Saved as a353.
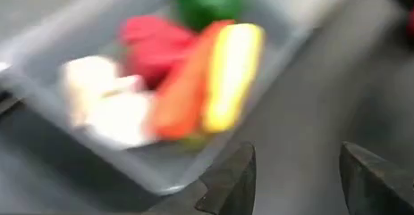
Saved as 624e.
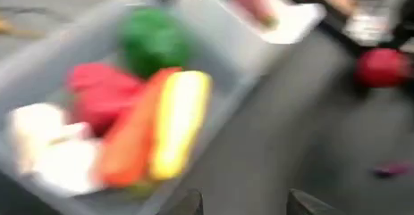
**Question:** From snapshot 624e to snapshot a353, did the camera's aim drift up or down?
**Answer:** Down

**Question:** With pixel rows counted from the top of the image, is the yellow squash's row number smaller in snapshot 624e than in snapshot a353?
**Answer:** No

